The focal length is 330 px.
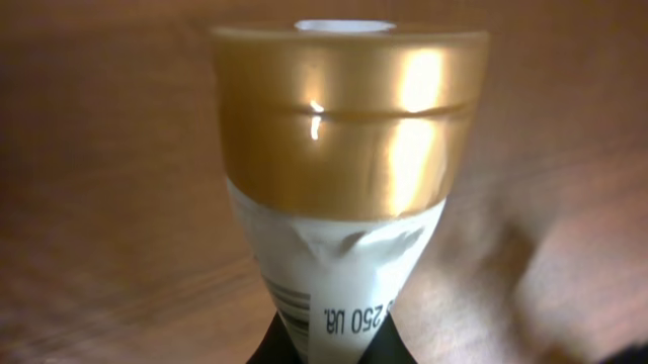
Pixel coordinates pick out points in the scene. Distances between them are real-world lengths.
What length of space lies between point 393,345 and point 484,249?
1.335 feet

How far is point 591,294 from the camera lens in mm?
478

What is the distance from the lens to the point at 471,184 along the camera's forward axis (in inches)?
15.82

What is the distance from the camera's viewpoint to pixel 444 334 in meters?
0.416

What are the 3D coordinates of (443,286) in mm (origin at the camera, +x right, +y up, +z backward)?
(148, -129, -407)

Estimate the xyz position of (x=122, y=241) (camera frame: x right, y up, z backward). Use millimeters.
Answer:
(-190, -55, -306)

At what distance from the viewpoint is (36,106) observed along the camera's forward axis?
0.911 ft

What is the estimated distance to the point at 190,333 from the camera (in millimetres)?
331

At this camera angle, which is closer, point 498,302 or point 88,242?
point 88,242

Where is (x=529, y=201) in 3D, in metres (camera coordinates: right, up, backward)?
(0.268, -0.025, -0.428)

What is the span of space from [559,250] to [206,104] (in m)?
0.491

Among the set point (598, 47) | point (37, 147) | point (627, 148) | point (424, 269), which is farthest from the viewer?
point (627, 148)

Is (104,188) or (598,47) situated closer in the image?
(104,188)

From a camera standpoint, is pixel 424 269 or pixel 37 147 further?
pixel 424 269

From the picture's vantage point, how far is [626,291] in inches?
19.56

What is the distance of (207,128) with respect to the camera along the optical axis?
316 mm

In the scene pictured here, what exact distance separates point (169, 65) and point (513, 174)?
41.3cm

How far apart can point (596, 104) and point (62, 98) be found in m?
0.620

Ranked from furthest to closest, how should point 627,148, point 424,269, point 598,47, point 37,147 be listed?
point 627,148 > point 598,47 > point 424,269 > point 37,147

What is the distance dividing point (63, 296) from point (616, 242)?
694 millimetres

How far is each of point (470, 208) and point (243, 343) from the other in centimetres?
30.6

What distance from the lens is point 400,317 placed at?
39.5cm

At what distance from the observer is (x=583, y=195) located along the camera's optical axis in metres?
0.453
